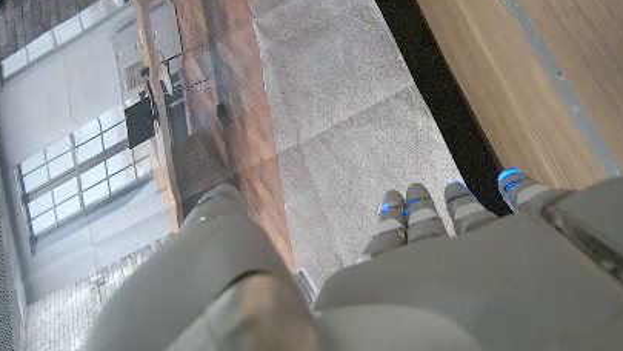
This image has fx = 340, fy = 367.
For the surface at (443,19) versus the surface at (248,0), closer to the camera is the surface at (443,19).
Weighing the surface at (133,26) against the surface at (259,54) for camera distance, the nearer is the surface at (259,54).
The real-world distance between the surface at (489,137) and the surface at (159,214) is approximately 0.529 m.
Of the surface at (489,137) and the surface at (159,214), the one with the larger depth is the surface at (159,214).
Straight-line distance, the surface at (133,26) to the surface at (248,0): 0.249 m.
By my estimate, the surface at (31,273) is 0.660 m from the camera.
